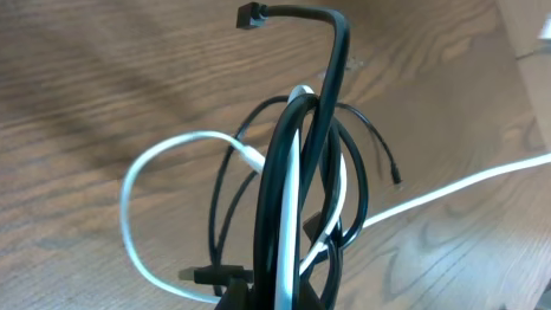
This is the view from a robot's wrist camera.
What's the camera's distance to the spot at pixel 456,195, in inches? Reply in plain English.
Looking through the camera, the spot at pixel 456,195 is about 22.1 inches away.
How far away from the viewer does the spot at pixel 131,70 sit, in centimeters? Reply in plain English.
Measured from the camera, the spot at pixel 131,70 is 30.7 centimeters away.
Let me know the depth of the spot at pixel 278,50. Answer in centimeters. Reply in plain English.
The z-distance from the camera to the spot at pixel 278,50 is 40.3 centimeters.
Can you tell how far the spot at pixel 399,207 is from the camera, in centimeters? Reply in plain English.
The estimated depth of the spot at pixel 399,207 from the camera is 47.8 centimeters.
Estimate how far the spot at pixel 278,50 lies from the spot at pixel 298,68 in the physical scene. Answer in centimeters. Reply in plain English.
The distance separating the spot at pixel 298,68 and the spot at pixel 278,50 is roughly 2.9 centimeters.
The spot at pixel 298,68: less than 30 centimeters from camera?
no
